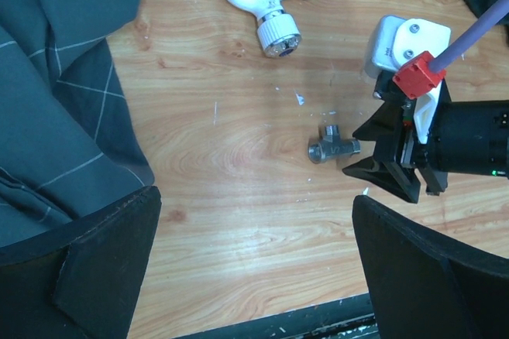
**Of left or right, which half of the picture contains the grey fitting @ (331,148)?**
right

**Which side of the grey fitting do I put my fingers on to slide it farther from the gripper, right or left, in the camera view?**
left

